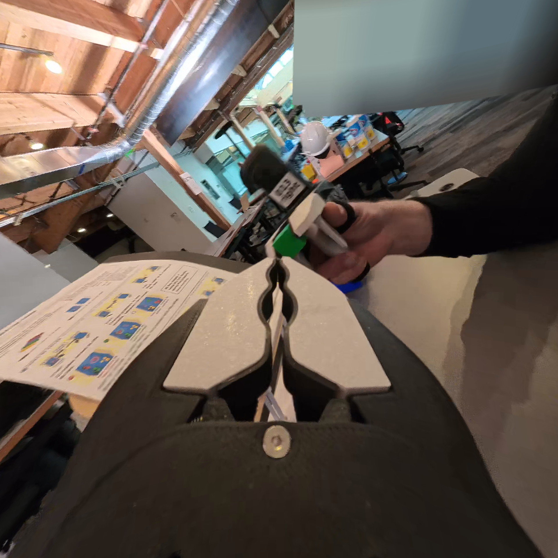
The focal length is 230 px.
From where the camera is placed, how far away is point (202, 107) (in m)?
3.845

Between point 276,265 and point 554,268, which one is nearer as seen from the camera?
point 276,265

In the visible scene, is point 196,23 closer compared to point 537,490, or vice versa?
point 537,490

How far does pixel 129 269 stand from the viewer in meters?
0.487

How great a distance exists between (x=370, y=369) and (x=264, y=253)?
4.216m

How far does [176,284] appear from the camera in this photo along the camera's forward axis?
437mm

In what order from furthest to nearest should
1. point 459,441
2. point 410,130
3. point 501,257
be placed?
point 410,130, point 501,257, point 459,441

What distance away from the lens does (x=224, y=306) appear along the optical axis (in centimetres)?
9.1

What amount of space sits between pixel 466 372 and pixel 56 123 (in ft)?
14.961

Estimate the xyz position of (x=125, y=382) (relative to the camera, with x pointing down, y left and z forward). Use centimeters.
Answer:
(2.8, 4.2, 6.4)

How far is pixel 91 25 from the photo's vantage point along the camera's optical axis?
2.329 meters

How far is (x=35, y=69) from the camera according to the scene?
265.6cm

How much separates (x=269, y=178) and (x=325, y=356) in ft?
0.880

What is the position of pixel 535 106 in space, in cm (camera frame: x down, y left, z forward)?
(-154.2, -228.6, 208.9)

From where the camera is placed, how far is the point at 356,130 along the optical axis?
1.651 meters

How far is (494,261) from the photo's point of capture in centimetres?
40.3

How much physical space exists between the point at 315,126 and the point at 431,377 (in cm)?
190.4
